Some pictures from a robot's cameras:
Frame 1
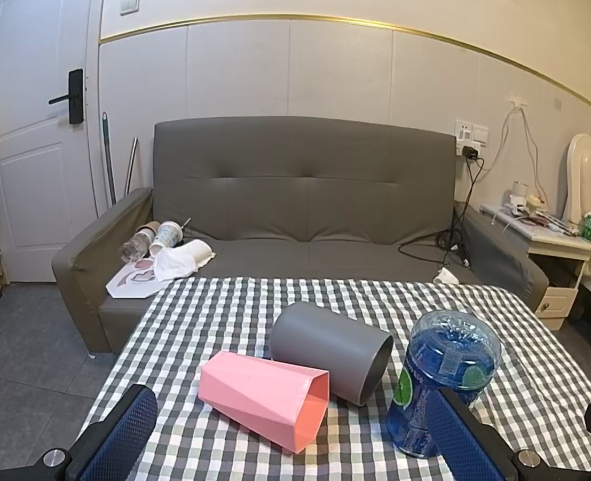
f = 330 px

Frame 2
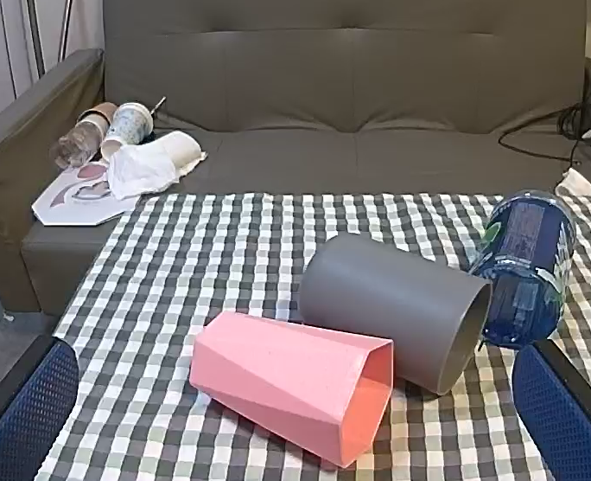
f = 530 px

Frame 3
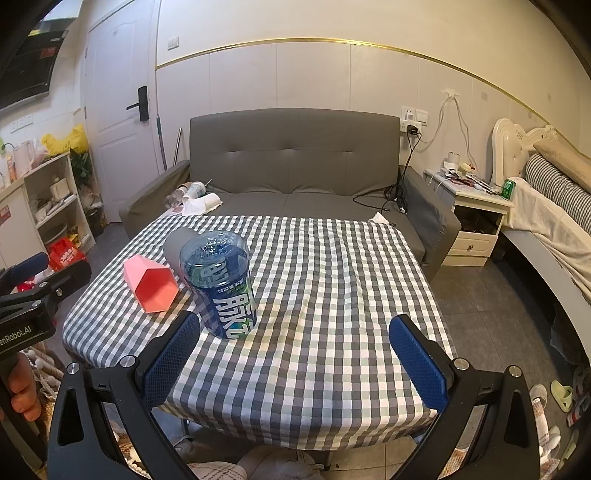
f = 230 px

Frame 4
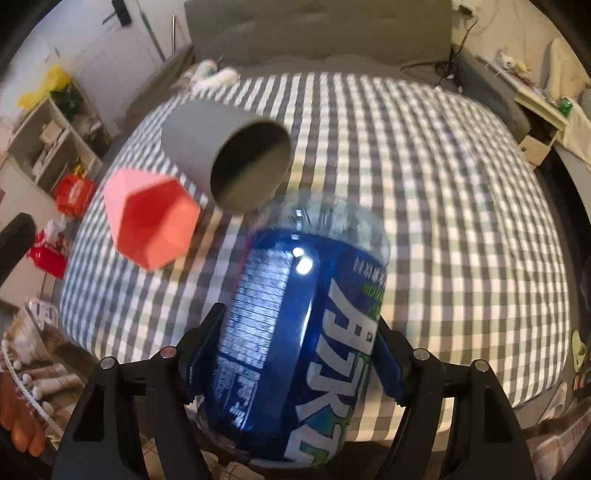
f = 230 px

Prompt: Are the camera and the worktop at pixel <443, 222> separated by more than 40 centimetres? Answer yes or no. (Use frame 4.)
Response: no

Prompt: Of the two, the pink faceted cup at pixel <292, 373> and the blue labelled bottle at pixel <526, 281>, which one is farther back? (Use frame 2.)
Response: the blue labelled bottle

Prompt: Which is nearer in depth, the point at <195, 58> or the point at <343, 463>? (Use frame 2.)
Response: the point at <343, 463>

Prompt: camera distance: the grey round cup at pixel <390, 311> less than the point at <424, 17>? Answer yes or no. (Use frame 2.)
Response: yes

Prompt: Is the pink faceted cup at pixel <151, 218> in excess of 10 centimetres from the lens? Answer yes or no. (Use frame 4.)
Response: yes

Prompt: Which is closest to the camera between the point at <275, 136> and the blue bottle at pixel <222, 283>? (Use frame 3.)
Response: the blue bottle at pixel <222, 283>

